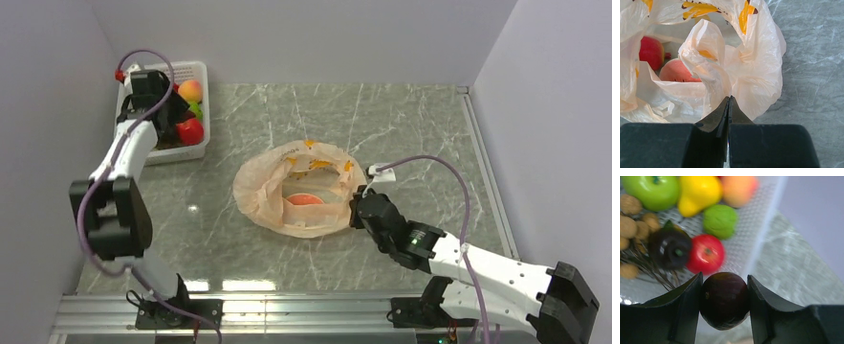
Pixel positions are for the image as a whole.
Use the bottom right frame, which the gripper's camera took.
<question>Exercise: find the lateral displacement from the fingertips to the yellow pear at (696, 193). I need it in m. Tell me briefly.</question>
<answer>For the yellow pear at (696, 193): 0.055 m to the left.</answer>
<question>How far across, left or right, is the peach-coloured apple at (737, 190) from the jaws? I need it in m. Reply in plain English.</question>
<answer>0.015 m to the right to line up with the peach-coloured apple at (737, 190).</answer>
<question>How far does the hand have to reach forward to get level with the yellow pear at (696, 193)? I need it in m. Tell me briefly.</question>
<answer>0.153 m or so.</answer>
<question>What's the along-axis gap between the gripper tips and the peach-coloured apple at (737, 190)? I need it in m. Tell me briefly.</question>
<answer>Still 0.185 m.</answer>
<question>Give the lateral move that would center the gripper on the green apple at (653, 188). I need it in m. Tell me briefly.</question>
<answer>That's 0.108 m to the left.</answer>
<question>Project the fingertip-to-green apple at (653, 188) vector onto the approach axis: how long is it? I need it in m. Tell me briefly.</question>
<answer>Approx. 0.120 m.</answer>
